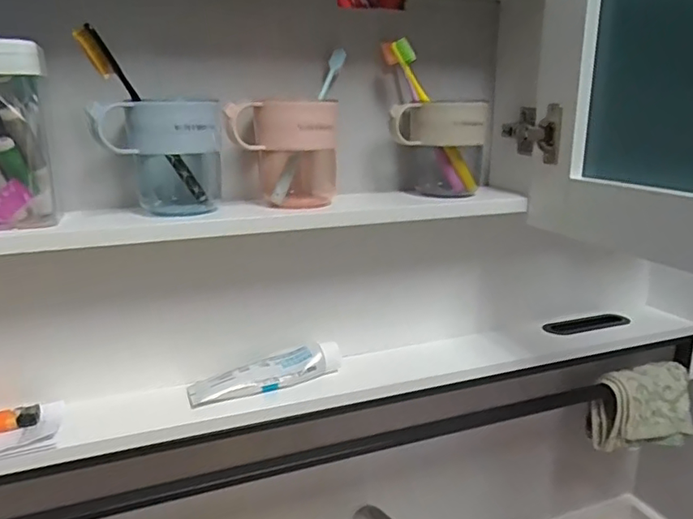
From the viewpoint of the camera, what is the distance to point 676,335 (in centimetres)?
70.0

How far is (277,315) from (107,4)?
0.41 m

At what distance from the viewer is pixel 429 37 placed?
71.4cm

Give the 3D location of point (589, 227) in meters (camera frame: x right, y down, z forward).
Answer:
(0.248, -0.033, 0.571)

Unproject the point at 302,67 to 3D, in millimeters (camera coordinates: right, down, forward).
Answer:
(-49, -213, 621)

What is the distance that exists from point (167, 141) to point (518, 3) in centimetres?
40.5

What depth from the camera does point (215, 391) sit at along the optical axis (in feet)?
1.86

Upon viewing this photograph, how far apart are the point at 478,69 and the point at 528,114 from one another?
0.363 ft

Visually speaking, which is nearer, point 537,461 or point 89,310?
point 89,310

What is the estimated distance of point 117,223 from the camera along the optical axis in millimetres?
523

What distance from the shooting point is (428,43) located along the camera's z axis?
2.356ft

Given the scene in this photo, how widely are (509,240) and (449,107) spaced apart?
0.572 feet

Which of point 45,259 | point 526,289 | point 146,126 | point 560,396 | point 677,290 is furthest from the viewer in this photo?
point 526,289

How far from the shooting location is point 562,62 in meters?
0.55

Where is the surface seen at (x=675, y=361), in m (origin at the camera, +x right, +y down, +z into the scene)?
(0.463, 0.143, 0.786)

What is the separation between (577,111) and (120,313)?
0.55 meters

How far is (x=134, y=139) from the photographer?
19.27 inches

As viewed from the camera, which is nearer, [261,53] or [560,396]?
[261,53]

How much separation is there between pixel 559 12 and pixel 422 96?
0.15 metres

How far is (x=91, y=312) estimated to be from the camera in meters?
0.64

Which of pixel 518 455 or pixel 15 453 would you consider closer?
pixel 15 453

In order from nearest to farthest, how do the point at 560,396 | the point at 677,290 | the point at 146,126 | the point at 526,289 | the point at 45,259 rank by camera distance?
the point at 146,126
the point at 45,259
the point at 560,396
the point at 677,290
the point at 526,289

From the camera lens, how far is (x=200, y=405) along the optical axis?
0.56 m
